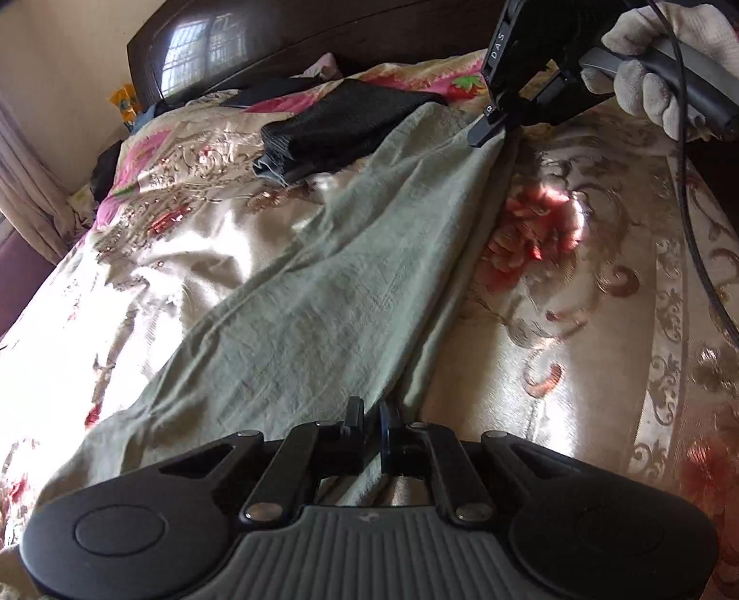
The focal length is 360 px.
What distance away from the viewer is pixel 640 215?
150mm

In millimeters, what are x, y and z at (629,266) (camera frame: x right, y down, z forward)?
(120, -18, 133)

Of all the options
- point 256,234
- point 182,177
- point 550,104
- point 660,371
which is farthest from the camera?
point 182,177

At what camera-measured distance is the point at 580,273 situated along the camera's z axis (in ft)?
0.488

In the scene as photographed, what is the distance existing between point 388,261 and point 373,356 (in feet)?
0.223

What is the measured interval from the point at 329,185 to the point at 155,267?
26.5 centimetres

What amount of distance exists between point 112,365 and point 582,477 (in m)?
0.389

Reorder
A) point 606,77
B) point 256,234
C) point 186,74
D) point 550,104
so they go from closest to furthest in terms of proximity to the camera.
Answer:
point 606,77 < point 550,104 < point 256,234 < point 186,74

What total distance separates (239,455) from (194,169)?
70.3cm

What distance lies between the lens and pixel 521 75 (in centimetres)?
18.9

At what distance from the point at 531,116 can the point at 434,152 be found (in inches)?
3.41

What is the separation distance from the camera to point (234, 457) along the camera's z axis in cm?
7.8

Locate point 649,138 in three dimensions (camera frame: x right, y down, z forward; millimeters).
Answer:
(224, -135, 200)

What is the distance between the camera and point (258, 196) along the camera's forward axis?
0.407m

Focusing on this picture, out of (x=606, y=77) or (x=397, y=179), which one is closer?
(x=606, y=77)

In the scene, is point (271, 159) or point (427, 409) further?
point (271, 159)

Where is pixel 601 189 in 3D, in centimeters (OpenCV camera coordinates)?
(14.0, -6.9, 17.6)

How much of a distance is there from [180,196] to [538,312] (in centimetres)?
66.6

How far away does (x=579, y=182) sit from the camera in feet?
0.620

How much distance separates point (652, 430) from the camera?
0.089 meters

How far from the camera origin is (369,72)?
527 millimetres

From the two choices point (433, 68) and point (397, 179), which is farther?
point (433, 68)

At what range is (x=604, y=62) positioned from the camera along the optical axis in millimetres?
143
